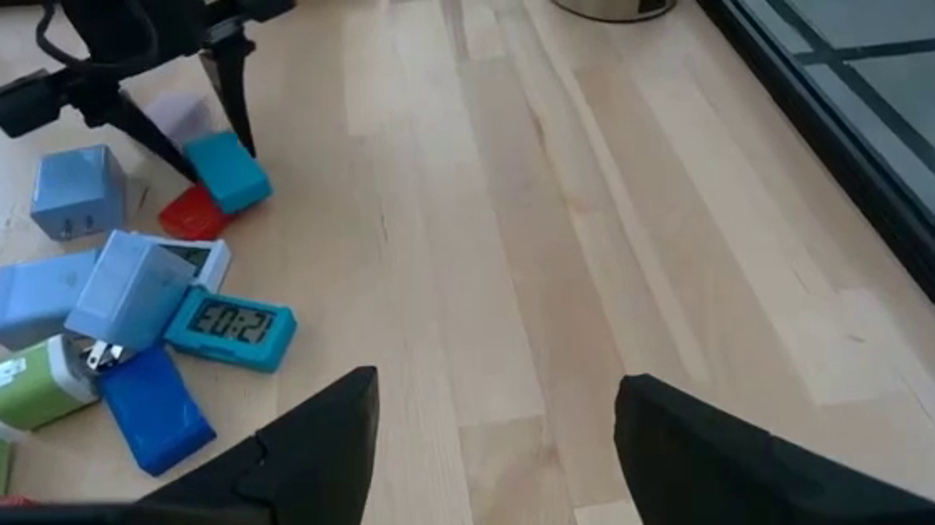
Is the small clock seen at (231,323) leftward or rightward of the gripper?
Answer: Left.
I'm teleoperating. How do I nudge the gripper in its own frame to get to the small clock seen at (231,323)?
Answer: Left 0.133 m, down 0.065 m, forward 0.184 m.
